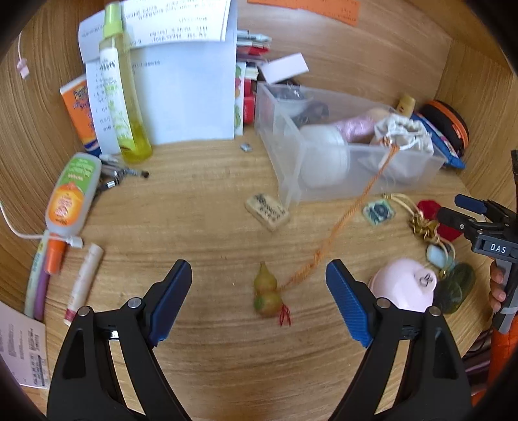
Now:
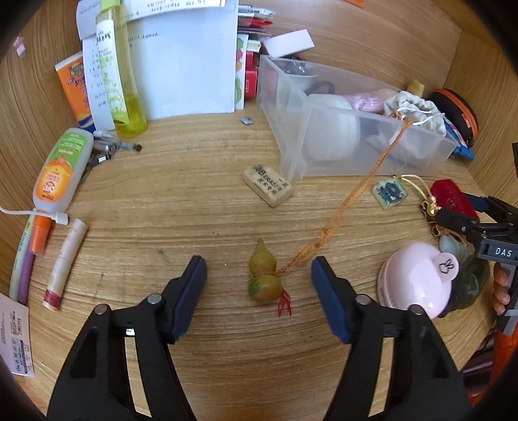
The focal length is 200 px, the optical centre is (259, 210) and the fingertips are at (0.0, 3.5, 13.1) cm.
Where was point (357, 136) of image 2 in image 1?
[348, 165]
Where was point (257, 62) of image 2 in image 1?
[255, 88]
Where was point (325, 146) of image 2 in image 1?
[319, 173]
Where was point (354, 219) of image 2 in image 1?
[345, 239]
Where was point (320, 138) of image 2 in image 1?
[314, 167]
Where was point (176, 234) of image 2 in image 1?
[188, 258]
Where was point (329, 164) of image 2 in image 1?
[323, 190]
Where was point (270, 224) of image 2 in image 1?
[270, 247]
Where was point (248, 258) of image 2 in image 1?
[253, 278]
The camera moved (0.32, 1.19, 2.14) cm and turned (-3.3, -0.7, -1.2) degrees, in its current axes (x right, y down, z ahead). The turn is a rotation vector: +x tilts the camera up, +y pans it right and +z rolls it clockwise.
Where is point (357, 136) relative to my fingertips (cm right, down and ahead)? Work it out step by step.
Match in image 1: (348, 165)
Lens distortion: too large to triangulate
Depth ≈ 13.9 cm
Right of the camera ≈ 7.9 cm
Down from the camera ≈ -5.9 cm
From the fingertips = (right, down, depth) - fingertips = (7.9, -5.9, 13.9) - (0.0, 3.5, 13.1) = (7.9, -9.4, 0.8) cm
Between the fingers? no
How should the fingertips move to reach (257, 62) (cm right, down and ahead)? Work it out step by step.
Match in image 1: (255, 88)
Lens distortion: too large to triangulate
Depth ≈ 21.2 cm
Right of the camera ≈ -0.3 cm
Down from the camera ≈ -19.5 cm
From the fingertips = (right, down, depth) - fingertips = (-0.3, -19.5, 21.2) - (0.0, 3.5, 13.1) = (-0.3, -23.0, 8.1) cm
Between the fingers? no
